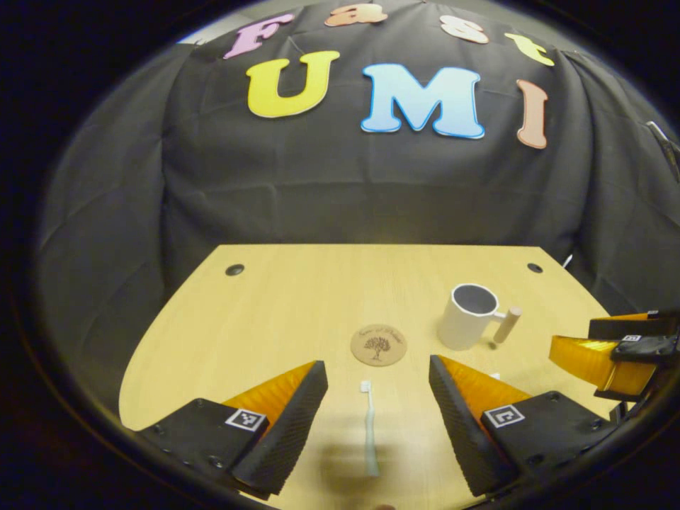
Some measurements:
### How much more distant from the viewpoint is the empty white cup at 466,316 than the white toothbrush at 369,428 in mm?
63mm.

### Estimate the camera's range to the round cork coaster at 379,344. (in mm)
382mm.

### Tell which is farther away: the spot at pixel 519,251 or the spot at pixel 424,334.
The spot at pixel 519,251.

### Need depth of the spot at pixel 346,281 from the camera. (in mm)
565mm.

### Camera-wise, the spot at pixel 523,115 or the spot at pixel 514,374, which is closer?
The spot at pixel 514,374.

